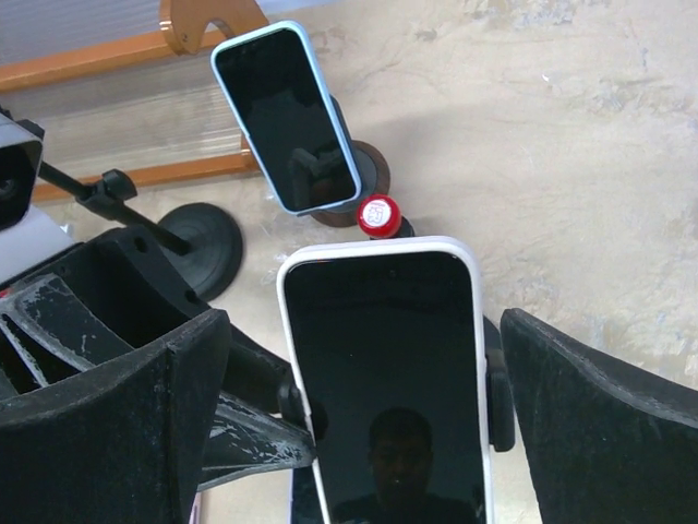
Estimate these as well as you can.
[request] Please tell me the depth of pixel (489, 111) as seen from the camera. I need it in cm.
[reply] About 46.2cm from the camera.
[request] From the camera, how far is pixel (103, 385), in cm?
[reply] Somewhere near 8.8cm.
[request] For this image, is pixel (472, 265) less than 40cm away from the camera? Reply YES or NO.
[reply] YES
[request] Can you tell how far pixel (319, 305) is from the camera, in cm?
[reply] I'd say 17.9cm.
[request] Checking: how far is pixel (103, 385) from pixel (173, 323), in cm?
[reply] They're about 13.2cm apart.
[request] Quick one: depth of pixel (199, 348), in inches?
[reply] I'd say 4.9in.
